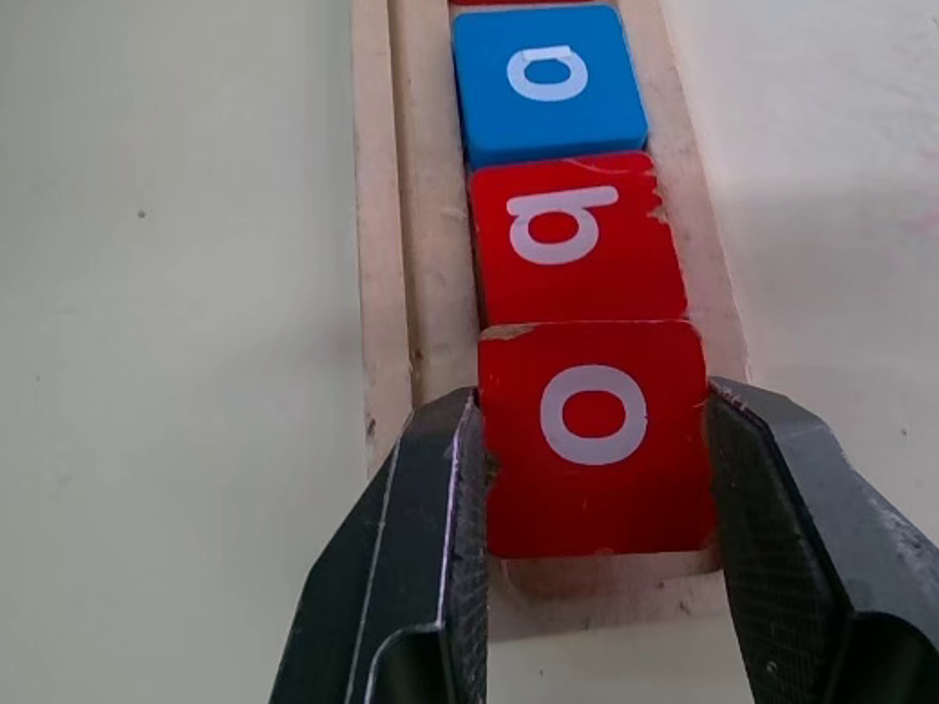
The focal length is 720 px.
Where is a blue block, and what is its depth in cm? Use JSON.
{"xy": [545, 78], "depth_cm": 12.5}
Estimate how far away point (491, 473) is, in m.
0.094
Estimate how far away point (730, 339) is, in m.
0.111
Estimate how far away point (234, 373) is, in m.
0.113
